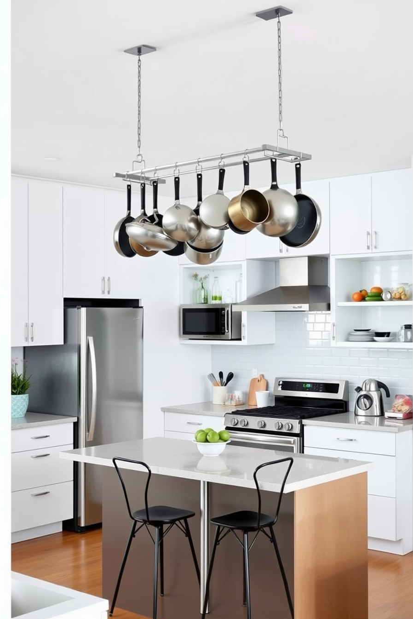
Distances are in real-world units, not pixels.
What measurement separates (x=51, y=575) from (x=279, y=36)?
3610mm

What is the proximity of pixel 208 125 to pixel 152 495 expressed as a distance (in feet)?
6.93

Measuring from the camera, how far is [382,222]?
18.4 feet

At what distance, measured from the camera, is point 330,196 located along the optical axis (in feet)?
19.4

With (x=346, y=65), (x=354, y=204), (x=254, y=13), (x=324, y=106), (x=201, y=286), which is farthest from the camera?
(x=201, y=286)

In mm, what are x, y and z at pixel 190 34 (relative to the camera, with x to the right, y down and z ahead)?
(-61, -1054, 2932)

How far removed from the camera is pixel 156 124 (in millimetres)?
4332

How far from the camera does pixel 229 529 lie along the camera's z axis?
3.74m

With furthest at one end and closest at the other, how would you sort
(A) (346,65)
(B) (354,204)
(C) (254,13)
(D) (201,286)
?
(D) (201,286), (B) (354,204), (A) (346,65), (C) (254,13)

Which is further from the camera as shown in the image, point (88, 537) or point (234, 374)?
point (234, 374)

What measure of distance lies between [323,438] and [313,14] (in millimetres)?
3532

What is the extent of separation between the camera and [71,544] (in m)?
5.59

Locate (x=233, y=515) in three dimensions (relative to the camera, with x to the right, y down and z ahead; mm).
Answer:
(131, 1001, 3746)

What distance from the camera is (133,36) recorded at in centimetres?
296

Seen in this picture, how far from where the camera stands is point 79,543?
18.4 ft

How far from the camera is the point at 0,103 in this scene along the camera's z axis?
4.61 feet

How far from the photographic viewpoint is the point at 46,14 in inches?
108

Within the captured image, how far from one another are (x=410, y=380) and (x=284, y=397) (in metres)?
1.16

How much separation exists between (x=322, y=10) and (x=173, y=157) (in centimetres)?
257

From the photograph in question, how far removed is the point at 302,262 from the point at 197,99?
261cm

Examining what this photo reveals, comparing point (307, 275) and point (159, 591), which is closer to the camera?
point (159, 591)

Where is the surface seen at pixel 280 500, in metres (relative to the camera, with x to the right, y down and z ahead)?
(0.34, 0.88, 3.55)
